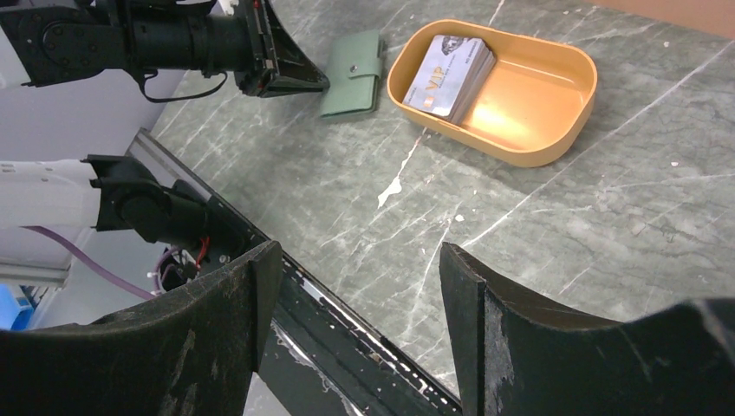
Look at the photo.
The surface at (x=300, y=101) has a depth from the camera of 20.0 inches.
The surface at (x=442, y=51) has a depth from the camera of 15.1 inches.
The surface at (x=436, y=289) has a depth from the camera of 13.7 inches.
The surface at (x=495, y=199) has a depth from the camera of 13.6 inches.
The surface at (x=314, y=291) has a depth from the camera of 16.1 inches.
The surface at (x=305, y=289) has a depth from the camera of 16.4 inches.
